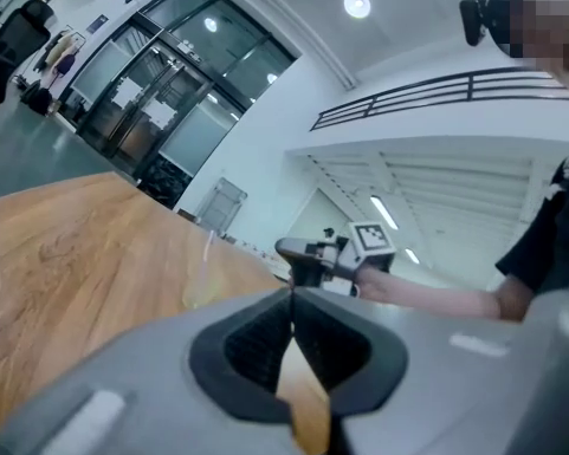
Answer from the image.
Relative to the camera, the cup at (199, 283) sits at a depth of 0.37 m.
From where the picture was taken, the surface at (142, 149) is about 2.46 m away.
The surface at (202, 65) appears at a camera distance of 2.32 m.
